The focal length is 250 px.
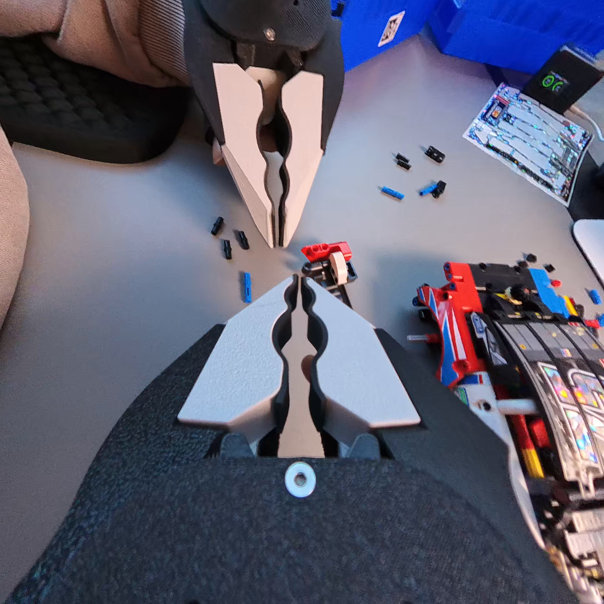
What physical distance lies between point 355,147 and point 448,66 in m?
0.28

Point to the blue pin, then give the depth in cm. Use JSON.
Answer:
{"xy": [246, 291], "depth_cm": 19.1}

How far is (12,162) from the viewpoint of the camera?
0.17 meters

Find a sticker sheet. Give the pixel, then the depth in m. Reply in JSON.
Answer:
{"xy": [529, 137], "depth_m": 0.360}

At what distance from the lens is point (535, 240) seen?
0.942 ft

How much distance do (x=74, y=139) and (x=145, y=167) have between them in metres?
0.05

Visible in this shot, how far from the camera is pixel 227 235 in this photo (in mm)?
211

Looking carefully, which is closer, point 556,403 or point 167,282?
point 556,403

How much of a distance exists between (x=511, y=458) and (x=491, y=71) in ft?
1.92

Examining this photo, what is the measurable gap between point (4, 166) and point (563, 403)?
1.175ft

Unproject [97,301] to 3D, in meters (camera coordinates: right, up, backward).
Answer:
(-0.139, 0.001, -0.172)

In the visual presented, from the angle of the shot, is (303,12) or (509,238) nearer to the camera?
(303,12)

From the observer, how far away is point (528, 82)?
1.328 feet

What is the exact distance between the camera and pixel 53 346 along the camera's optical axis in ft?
0.52

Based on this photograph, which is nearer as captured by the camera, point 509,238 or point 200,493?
point 200,493

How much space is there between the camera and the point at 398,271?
0.764 ft

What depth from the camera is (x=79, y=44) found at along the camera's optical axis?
7.76 inches

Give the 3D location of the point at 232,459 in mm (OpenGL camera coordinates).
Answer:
(-14, -33, -52)

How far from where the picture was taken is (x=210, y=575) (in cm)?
3.9
